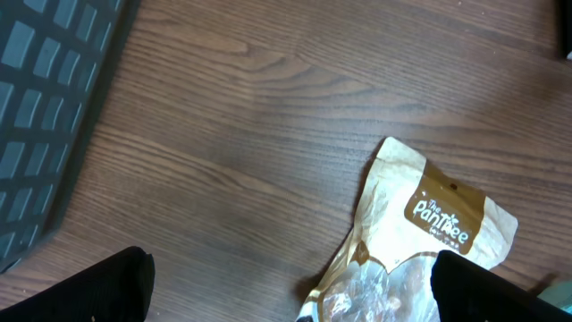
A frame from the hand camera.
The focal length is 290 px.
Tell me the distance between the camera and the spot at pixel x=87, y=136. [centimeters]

Approximately 28.1 centimeters

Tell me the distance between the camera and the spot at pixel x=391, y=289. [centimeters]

Approximately 25.5 centimeters

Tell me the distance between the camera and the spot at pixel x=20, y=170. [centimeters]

Approximately 20.4 centimeters

